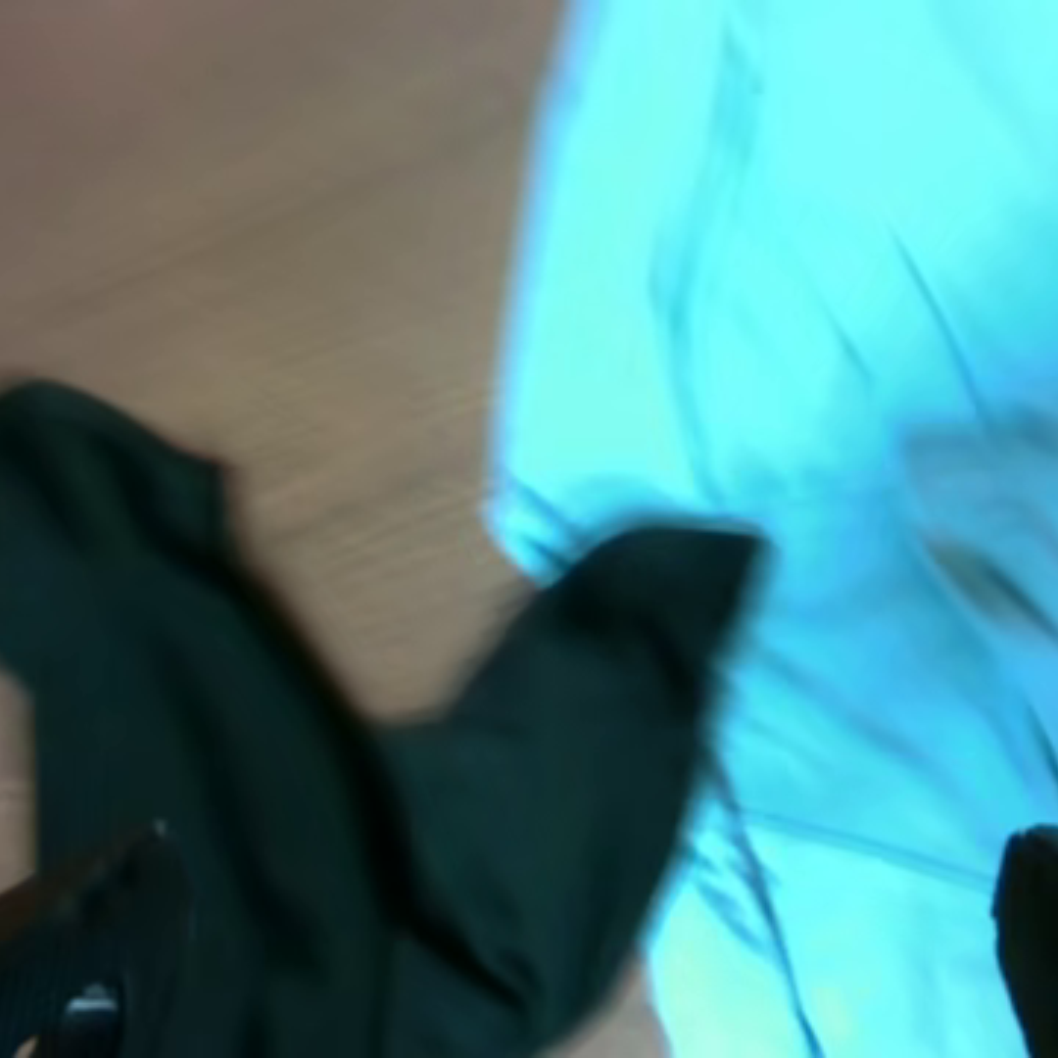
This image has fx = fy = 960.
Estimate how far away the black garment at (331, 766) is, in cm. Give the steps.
Real span ≈ 25.8 cm
Edge pixels: (33, 701), (670, 841)
Apparent span = √((670 − 33)² + (841 − 701)²) = 652 px
Distance from the camera = focal length × real span ÷ apparent span = 960 × 25.8 ÷ 652 = 38.0 cm
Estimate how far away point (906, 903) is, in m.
0.328
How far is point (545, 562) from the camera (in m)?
0.350
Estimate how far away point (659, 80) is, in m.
0.307
